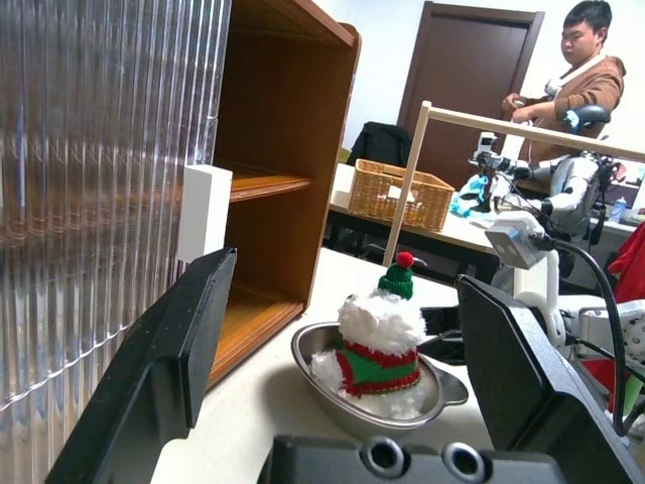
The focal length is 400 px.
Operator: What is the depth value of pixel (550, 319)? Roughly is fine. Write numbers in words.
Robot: thirty-four centimetres
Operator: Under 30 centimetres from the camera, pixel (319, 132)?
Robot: no
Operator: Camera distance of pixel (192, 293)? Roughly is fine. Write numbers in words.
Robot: eight centimetres
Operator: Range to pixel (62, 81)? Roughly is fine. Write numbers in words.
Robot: fifteen centimetres
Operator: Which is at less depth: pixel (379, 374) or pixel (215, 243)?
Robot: pixel (215, 243)
